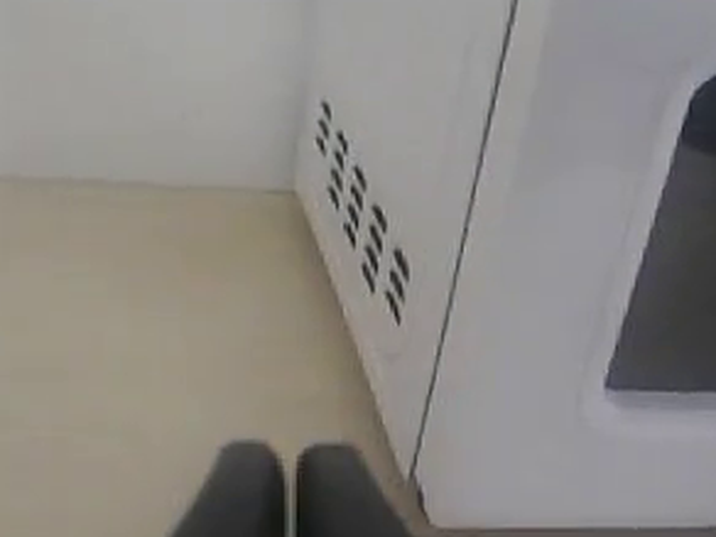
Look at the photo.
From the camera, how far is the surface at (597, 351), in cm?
42.4 centimeters
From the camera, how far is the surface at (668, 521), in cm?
47.3 centimeters
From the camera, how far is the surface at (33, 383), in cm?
52.6 centimeters
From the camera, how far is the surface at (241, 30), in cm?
67.7 centimeters
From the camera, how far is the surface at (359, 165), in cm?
56.9 centimeters
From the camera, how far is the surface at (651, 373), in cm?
44.4 centimeters
